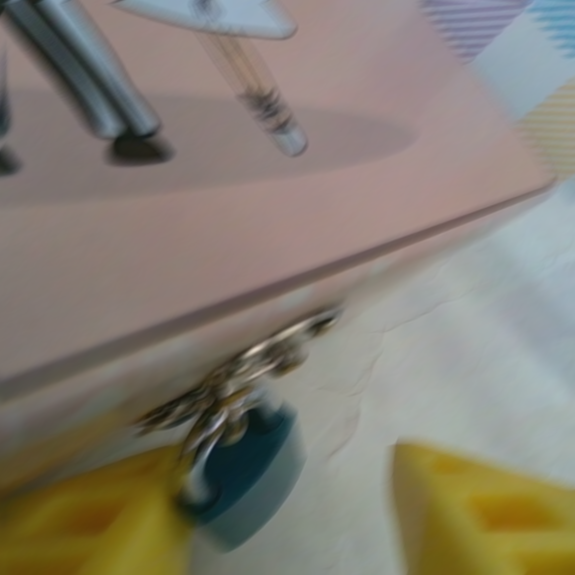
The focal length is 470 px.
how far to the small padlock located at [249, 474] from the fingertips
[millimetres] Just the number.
17
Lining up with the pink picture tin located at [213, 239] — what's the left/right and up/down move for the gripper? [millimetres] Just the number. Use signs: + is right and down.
[-9, -54]
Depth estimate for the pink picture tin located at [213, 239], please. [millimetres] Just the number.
52
